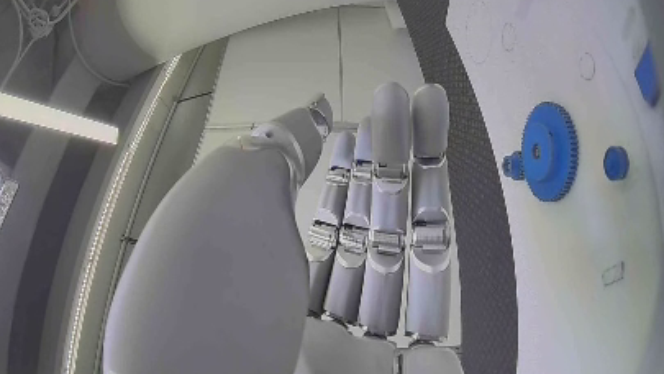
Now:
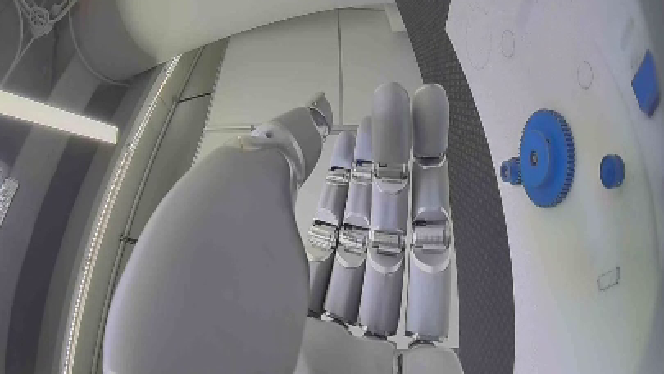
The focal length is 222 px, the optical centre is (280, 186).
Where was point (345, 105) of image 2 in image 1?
[345, 102]
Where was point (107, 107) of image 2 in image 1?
[107, 108]
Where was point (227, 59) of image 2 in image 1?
[227, 58]
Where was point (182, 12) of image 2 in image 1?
[182, 11]
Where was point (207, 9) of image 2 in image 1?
[206, 8]
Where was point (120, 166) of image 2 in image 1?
[121, 166]
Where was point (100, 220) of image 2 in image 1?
[102, 221]
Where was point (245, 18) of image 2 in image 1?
[244, 17]
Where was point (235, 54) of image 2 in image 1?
[235, 53]
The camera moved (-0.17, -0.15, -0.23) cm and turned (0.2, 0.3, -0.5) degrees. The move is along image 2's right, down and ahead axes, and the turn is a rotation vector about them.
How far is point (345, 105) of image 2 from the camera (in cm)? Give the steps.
Same point in image 1: (345, 102)
Lens distortion: too large to triangulate
Estimated depth ≈ 114.1 cm
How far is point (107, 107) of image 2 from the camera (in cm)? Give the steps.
Same point in image 1: (107, 108)
Lens distortion: too large to triangulate
Estimated depth ≈ 168.9 cm
